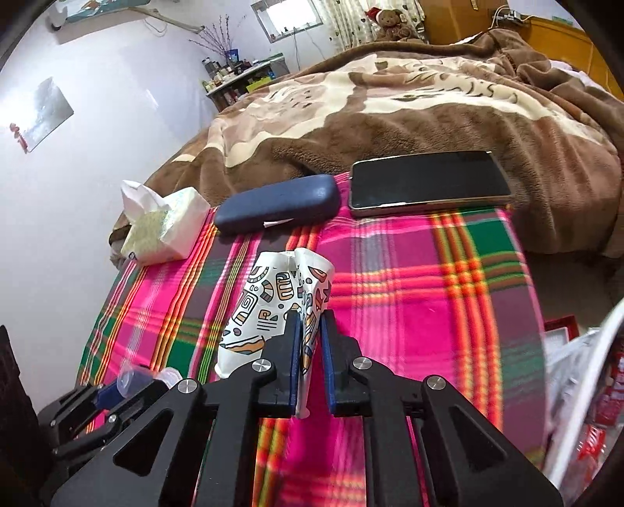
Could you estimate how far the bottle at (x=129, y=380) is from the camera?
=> 0.12 metres
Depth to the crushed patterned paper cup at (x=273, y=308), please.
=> 0.12 metres
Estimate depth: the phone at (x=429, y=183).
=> 0.18 metres
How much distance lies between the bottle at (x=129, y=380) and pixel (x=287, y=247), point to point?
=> 0.17 metres
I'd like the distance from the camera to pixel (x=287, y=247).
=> 0.21 metres
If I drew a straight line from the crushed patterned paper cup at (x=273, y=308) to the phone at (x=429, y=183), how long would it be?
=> 0.17 metres
